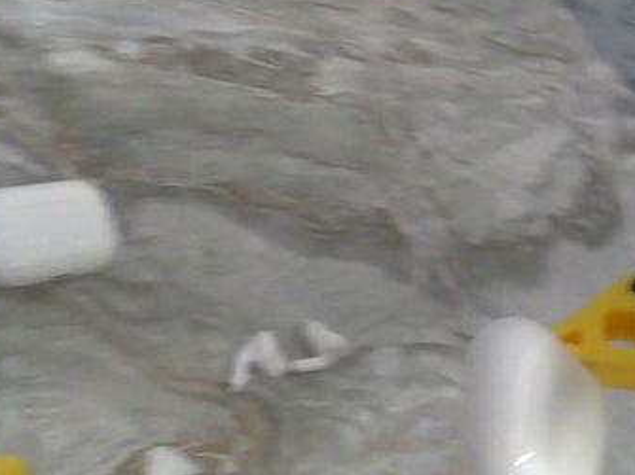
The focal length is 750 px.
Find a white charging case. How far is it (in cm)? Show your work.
Location: (42, 231)
Opposite edges: (34, 186), (49, 279)
Apparent size = sqrt((49 - 34)^2 + (279 - 186)^2) = 94 px
Real size: about 4.1 cm
Distance = focal length * real size / apparent size = 750 * 4.1 / 94 = 32.7 cm
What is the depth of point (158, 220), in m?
0.370
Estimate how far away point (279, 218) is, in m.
0.411
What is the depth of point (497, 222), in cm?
51.0
